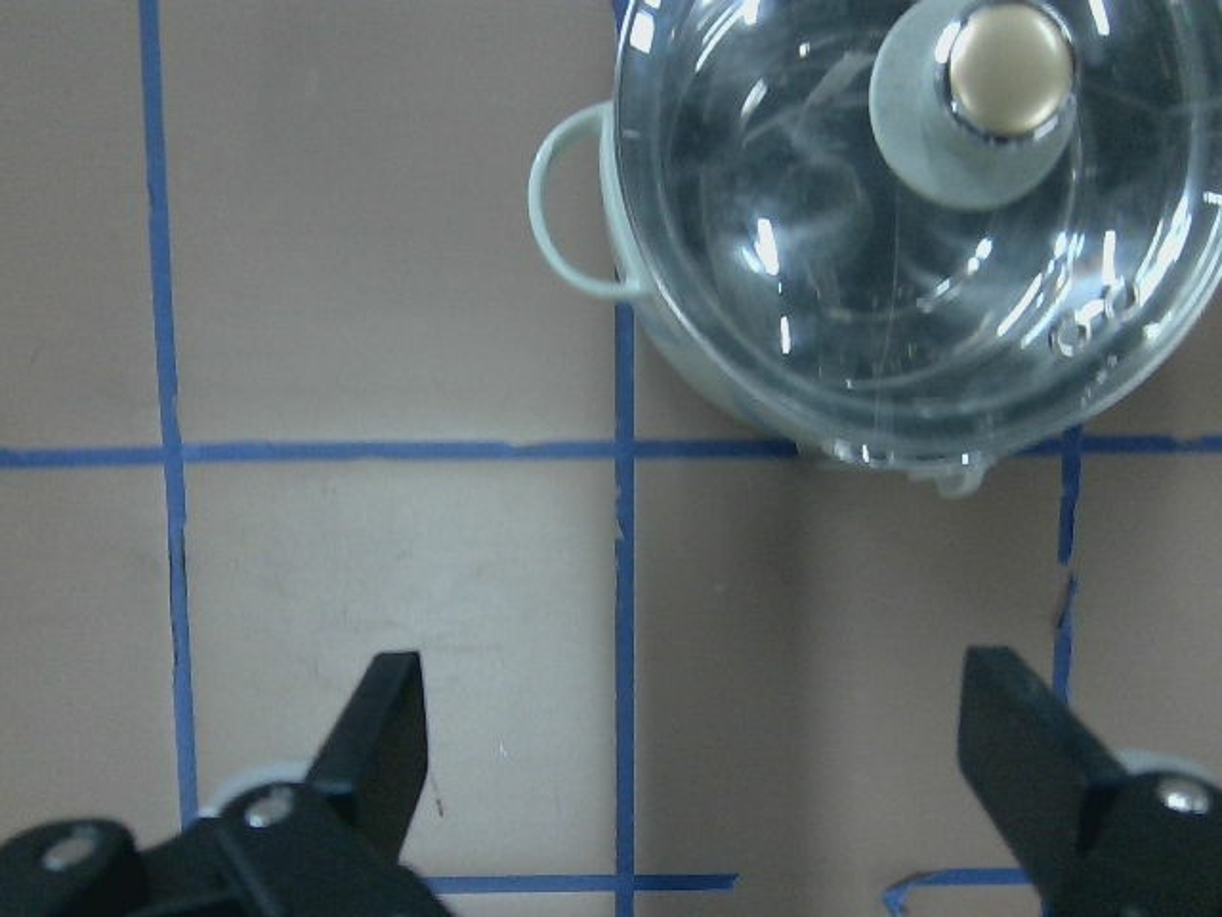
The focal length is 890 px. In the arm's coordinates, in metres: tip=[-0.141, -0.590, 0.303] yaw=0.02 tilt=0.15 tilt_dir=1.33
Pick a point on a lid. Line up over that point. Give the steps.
Lid: at (927, 272)
Spot straight below the gripper: (640, 493)
Error right in the image ≈ 0.131 m
Error up in the image ≈ 0.104 m
Image right, in the arm's axes = (cos(yaw), sin(yaw)) = (cos(0.02), sin(0.02)) = (1.000, 0.020)
Image up, in the arm's axes = (-sin(yaw), cos(yaw)) = (-0.020, 1.000)
Move = error right × image right + error up × image up = 0.131 × (1.000, 0.020) + 0.104 × (-0.020, 1.000) = (0.129, 0.107) m
Goal = tip + move = (-0.141, -0.590) + (0.129, 0.107) = (-0.012, -0.483) m
Distance to move = √(0.129² + 0.107²) = 0.168 m
Lined up before moving (within 0.02 m)? 0.168 ≥ 0.02, so no
